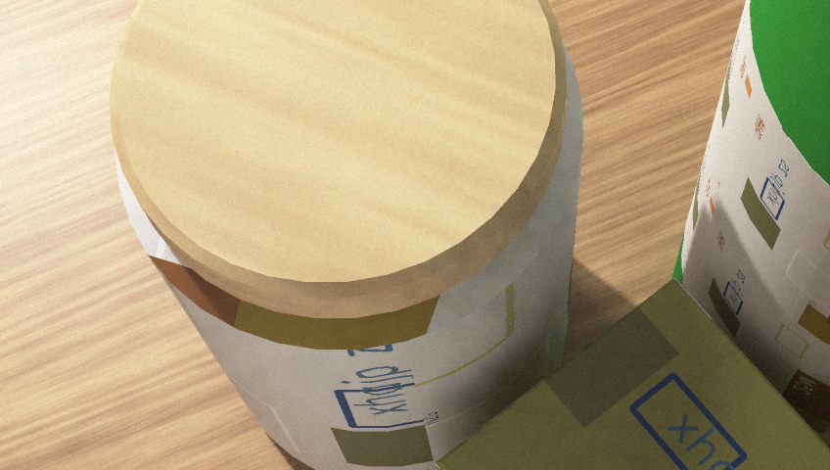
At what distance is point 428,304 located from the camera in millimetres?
264

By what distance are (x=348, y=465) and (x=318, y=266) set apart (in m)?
0.116

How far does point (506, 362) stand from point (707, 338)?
0.135ft

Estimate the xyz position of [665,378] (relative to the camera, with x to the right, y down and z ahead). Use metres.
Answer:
(0.050, 0.029, 0.298)

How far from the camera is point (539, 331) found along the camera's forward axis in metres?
0.315

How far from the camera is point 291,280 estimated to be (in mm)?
250

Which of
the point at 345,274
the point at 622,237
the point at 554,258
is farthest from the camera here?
the point at 622,237

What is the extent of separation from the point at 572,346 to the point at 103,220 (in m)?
0.133

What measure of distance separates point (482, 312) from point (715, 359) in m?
0.057

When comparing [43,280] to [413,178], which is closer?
[413,178]

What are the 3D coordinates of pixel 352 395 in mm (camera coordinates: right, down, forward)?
(-12, 31, 294)

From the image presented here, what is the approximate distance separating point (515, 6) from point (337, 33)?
0.032 metres

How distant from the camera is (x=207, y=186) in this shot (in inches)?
10.12

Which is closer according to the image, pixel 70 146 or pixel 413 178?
pixel 413 178

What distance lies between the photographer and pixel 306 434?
336 mm

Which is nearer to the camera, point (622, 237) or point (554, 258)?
point (554, 258)

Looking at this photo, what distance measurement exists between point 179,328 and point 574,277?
0.106 metres

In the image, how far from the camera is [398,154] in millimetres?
257

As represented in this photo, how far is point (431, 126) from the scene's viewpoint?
0.258m

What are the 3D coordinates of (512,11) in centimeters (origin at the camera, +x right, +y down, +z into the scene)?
(1.7, -4.0, 26.6)

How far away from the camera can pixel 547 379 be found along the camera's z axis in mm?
300

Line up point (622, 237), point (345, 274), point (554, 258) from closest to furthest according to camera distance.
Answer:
point (345, 274), point (554, 258), point (622, 237)

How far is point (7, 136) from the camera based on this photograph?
16.66 inches
